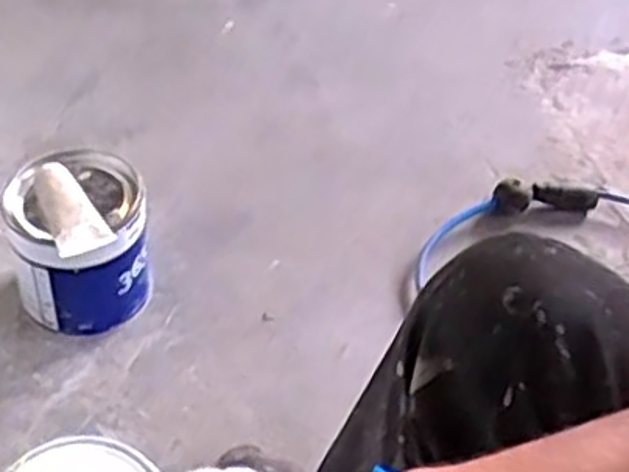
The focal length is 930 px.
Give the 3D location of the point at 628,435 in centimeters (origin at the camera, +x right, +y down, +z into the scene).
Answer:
(12.0, 7.6, 35.9)

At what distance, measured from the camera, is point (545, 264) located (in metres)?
0.494

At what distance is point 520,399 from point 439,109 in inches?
35.17

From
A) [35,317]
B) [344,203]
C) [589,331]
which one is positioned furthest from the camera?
[344,203]

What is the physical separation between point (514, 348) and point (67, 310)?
2.133ft

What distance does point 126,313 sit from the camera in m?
1.032

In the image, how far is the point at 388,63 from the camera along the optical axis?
1.398 meters

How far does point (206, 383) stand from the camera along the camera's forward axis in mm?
974

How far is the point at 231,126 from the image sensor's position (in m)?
1.325

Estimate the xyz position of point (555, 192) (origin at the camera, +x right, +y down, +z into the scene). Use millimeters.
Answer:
(312, -57, 1220)

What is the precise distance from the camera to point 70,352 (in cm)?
101.2

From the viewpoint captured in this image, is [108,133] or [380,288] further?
[108,133]

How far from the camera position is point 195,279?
1103 millimetres

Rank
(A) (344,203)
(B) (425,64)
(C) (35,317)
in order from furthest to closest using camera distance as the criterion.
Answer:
(B) (425,64)
(A) (344,203)
(C) (35,317)

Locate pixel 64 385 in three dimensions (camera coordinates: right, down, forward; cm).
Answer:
(-26.5, 15.8, 98.1)

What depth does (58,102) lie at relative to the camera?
1.329 m

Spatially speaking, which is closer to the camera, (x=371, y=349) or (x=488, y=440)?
(x=488, y=440)

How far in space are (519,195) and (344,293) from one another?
278 mm

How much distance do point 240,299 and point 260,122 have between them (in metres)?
0.335

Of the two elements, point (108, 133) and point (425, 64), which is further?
point (425, 64)

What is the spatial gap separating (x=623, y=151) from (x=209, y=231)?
605mm

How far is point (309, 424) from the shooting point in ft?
3.134

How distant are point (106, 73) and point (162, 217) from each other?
0.820 feet
